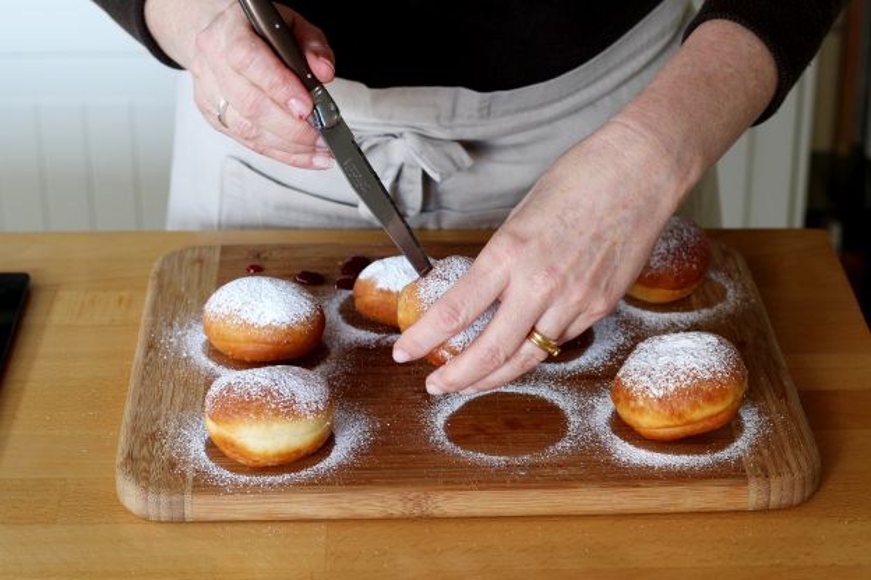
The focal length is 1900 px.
To pick up the apron tie, how wide is it across?
around 0.07m
